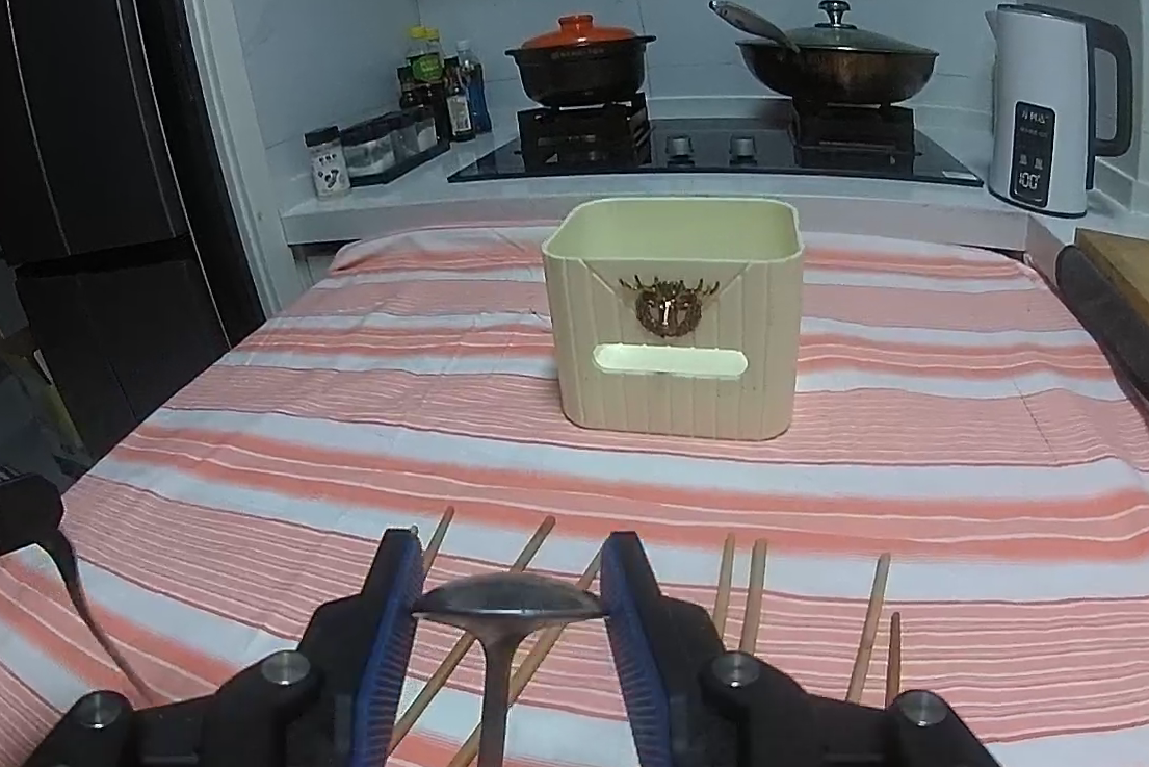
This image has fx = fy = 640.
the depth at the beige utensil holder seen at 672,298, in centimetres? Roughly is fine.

around 36 centimetres

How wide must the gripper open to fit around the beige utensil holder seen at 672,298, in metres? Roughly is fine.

around 0.15 metres

